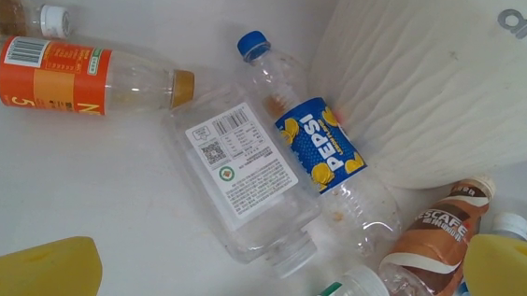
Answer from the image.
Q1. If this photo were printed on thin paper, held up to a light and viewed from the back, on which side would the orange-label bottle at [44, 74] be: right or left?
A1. right

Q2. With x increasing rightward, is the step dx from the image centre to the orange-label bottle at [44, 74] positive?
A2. no

